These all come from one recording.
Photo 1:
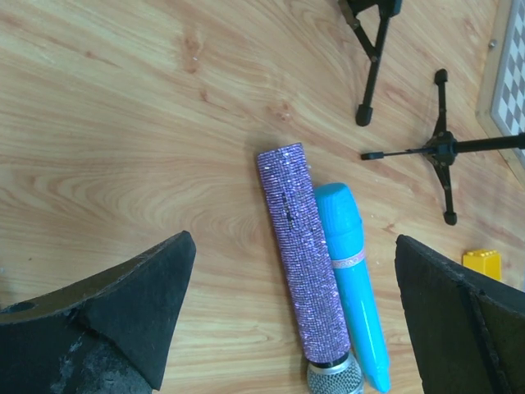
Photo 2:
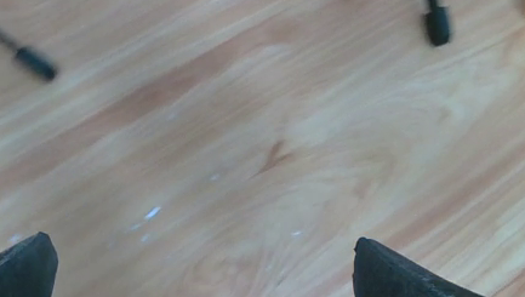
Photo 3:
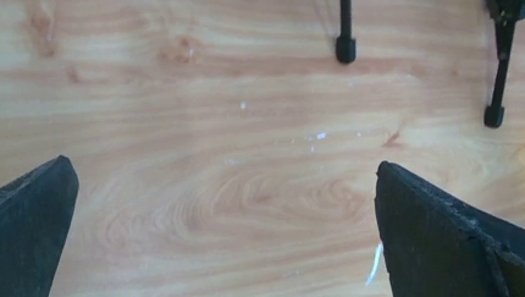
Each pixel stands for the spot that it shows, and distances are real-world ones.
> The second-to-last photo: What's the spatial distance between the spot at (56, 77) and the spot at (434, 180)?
0.222 m.
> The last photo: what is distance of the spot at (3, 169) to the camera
0.278 m.
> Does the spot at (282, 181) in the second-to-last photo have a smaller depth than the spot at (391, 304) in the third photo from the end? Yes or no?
Yes.
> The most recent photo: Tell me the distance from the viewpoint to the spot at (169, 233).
0.327 m.
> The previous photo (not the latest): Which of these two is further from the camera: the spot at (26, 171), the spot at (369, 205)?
The spot at (369, 205).
